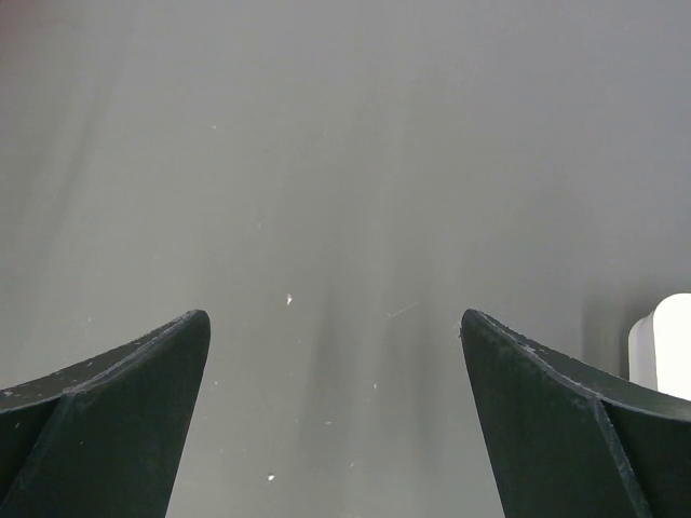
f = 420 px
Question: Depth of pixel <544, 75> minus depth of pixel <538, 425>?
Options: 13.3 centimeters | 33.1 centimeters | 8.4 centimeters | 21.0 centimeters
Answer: 21.0 centimeters

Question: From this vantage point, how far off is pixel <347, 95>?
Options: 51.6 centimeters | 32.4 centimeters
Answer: 32.4 centimeters

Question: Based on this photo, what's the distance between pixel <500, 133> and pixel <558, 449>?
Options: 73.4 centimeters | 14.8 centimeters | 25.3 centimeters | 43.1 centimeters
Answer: 25.3 centimeters

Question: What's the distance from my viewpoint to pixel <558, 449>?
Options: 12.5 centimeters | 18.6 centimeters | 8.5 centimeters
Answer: 8.5 centimeters

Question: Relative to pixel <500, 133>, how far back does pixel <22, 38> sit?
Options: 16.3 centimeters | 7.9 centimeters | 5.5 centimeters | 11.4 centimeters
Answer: 11.4 centimeters

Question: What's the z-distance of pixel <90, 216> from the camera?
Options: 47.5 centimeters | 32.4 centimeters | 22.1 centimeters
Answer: 32.4 centimeters

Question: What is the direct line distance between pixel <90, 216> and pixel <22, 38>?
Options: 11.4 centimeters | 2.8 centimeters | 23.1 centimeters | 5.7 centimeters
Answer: 23.1 centimeters

